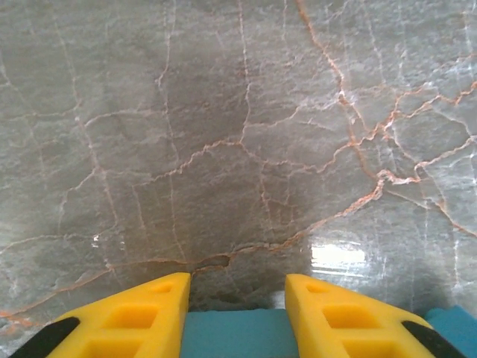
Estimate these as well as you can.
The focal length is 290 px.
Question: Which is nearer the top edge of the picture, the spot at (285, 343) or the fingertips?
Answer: The fingertips.

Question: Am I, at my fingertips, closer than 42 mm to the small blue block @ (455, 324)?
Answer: No.

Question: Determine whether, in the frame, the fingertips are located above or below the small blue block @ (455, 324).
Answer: Above.

